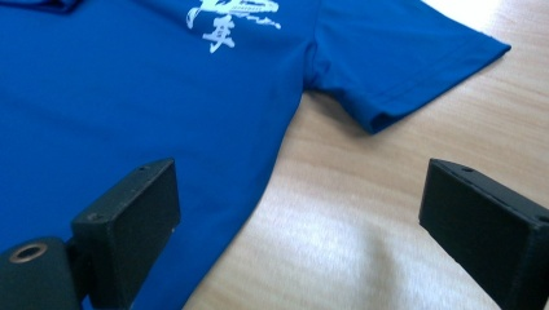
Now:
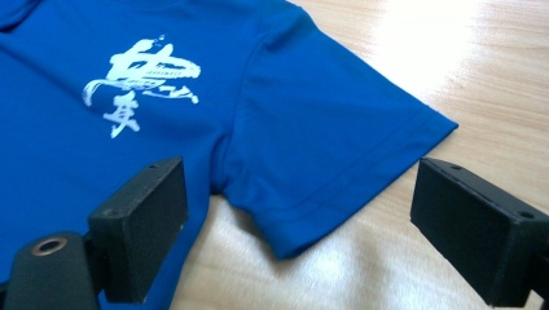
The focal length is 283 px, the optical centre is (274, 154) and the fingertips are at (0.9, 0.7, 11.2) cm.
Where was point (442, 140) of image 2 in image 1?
[494, 59]
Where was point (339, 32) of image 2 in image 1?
out of view
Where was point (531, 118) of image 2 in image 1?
out of view
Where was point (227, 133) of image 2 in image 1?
[313, 43]
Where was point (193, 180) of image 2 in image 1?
[287, 78]
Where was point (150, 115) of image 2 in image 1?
[245, 33]
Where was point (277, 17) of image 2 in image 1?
out of view
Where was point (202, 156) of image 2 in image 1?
[292, 62]
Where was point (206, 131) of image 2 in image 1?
[291, 46]
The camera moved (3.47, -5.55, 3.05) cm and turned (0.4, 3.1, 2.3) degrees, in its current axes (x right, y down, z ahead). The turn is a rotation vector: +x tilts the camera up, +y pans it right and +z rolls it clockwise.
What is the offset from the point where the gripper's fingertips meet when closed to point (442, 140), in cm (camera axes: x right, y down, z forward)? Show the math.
Same point in image 1: (494, 59)
Lens distortion: small
Corrected for the turn = (494, 59) rotated by (-0.4, -3.1, -2.3) degrees = (466, 57)
Parallax in y = 57 − 140 = -83 px
Pixels from centre = 57 − 154 = -97 px
Depth = (focal length × move down − pixels from centre × move ahead) / parallax = (283 × (-5.55) − (-97) × 3.05) / (-83) = (-1570.65 − (-295.85)) / (-83) = -1274.8 / (-83) = 15.4 cm
Right of the camera = (x − centre x) × depth / focal length = (442 − 274) × 15.4 / 283 = 9.1 cm
Down from the camera = (y − centre y) × depth / focal length = (140 − 154) × 15.4 / 283 = -0.8 cm
Offset = (right, down, depth) − fingertips = (9.1, -0.8, 15.4) − (0.9, 0.7, 11.2) = (8.2, -1.5, 4.2) cm
Is that point where the fingertips would close? no
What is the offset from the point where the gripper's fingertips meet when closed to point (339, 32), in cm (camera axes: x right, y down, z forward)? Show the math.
Same point in image 1: out of view, so can't triangulate
Depth by eye ≈ 20.4 cm
Right of the camera ≈ 4.8 cm
Down from the camera ≈ -8.9 cm
Offset = (right, down, depth) − fingertips = (4.8, -8.9, 20.4) − (0.9, 0.7, 11.2) = (3.9, -9.6, 9.2) cm
Is that point where the fingertips would close? no
